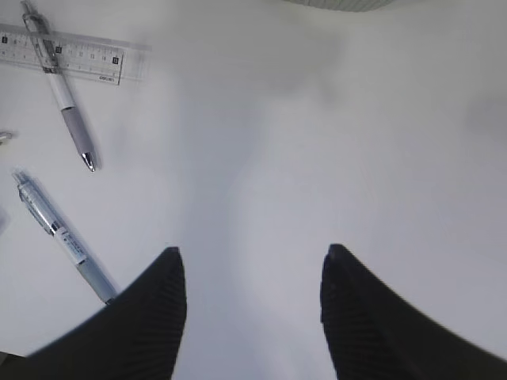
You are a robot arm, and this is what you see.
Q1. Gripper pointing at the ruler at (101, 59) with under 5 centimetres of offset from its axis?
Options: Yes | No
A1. No

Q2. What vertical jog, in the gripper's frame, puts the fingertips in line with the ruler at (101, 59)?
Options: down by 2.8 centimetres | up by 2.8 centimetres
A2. up by 2.8 centimetres

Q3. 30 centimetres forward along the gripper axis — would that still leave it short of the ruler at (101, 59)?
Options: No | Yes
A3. No

